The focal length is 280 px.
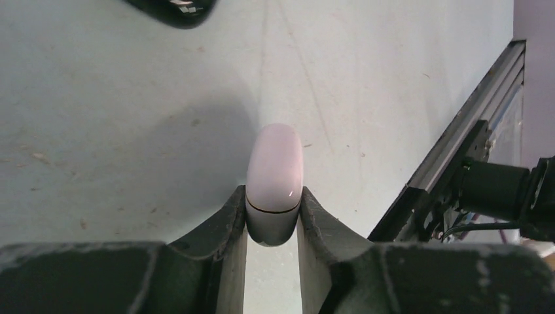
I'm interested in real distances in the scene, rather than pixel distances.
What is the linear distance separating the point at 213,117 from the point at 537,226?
12.45 inches

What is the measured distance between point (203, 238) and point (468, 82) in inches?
15.38

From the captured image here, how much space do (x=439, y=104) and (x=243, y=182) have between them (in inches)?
9.96

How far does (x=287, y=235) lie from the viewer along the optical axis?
0.380 feet

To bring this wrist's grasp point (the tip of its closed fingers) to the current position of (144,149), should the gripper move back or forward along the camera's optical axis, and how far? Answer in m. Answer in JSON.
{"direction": "back", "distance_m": 0.031}

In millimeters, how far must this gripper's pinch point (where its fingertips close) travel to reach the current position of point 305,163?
41

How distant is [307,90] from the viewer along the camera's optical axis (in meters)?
0.175

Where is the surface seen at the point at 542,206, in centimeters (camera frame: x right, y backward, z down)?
(24.6, -26.1, 4.6)

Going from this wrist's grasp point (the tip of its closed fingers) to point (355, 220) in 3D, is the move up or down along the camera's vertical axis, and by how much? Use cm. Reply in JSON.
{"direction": "down", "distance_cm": 3.3}

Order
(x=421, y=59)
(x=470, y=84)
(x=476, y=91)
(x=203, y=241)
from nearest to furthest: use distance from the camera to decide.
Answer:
(x=203, y=241) < (x=421, y=59) < (x=470, y=84) < (x=476, y=91)

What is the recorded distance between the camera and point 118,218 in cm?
11.6

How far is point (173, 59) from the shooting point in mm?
121

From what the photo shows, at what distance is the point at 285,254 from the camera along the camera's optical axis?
18.2 centimetres

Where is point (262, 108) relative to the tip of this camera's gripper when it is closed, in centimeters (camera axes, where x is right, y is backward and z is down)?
(-0.7, -0.5, -4.4)

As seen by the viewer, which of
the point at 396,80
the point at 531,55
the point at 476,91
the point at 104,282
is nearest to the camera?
the point at 104,282

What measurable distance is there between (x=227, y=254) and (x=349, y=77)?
161 millimetres

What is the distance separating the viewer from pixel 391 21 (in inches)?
8.70

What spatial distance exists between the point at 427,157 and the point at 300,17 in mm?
238

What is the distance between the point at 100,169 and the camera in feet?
0.359

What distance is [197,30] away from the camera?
0.413 ft

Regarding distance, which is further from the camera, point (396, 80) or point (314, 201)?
point (396, 80)

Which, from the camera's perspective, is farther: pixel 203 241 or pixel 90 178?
pixel 90 178

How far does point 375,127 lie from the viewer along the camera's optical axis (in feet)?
0.747

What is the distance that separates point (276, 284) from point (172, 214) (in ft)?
0.292

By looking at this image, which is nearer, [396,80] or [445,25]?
[396,80]

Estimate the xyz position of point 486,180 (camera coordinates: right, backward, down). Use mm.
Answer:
(227, -305, 25)

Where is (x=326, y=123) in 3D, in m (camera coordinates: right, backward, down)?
(0.031, -0.189, -0.023)
